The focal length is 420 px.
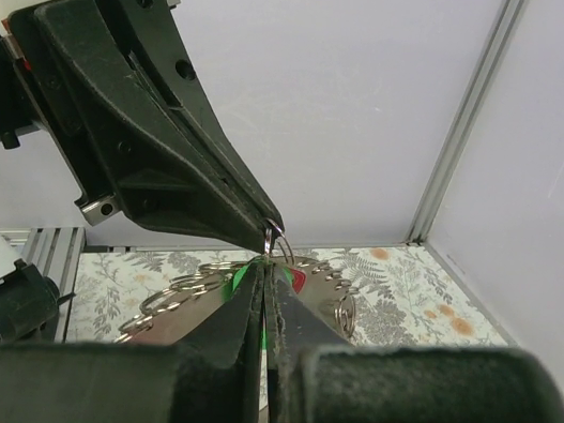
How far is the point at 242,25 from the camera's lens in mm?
659

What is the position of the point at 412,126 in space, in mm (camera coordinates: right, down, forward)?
(258, -167, 841)

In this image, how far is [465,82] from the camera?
32.15 inches

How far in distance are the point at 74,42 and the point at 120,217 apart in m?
0.659

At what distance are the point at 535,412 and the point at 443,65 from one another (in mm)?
853

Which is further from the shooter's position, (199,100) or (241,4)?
(241,4)

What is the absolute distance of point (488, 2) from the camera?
74.2 centimetres

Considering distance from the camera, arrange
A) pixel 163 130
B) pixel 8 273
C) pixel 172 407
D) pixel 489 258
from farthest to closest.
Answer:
pixel 489 258 > pixel 8 273 > pixel 163 130 > pixel 172 407

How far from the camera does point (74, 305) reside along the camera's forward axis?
61.6 centimetres

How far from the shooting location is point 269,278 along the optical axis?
127 mm

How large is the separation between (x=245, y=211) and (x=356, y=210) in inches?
30.75

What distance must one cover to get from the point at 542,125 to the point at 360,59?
12.61 inches

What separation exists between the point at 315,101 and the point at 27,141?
1.616ft

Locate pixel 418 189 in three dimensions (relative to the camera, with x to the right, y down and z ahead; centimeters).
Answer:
(30.1, -4.9, 93.4)

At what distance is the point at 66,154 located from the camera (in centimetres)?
18.6

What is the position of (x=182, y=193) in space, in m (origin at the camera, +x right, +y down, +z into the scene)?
(-0.043, -0.008, 0.180)

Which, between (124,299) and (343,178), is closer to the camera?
(124,299)

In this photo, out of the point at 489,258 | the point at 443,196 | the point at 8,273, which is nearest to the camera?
the point at 8,273

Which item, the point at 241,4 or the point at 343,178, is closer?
the point at 241,4

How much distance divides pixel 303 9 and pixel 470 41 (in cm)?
32.5

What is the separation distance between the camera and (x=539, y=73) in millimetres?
707

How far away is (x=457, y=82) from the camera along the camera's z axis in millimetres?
813

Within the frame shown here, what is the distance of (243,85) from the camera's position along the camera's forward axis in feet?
2.332
